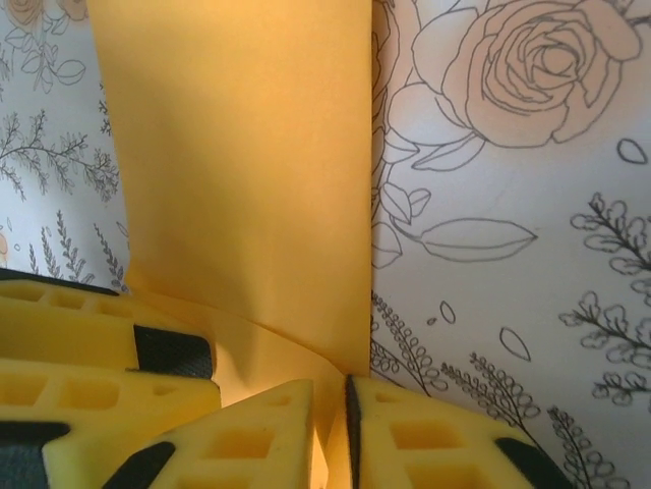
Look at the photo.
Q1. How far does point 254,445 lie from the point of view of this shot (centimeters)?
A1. Approx. 7.1 centimeters

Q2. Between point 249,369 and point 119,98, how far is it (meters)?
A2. Approx. 0.092 meters

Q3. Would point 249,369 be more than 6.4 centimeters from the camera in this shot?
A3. Yep

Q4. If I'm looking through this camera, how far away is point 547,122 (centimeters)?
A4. Approx. 6.5 centimeters

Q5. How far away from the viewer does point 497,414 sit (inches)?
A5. Approx. 3.0 inches

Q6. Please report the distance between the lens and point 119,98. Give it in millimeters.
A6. Approx. 123 millimeters

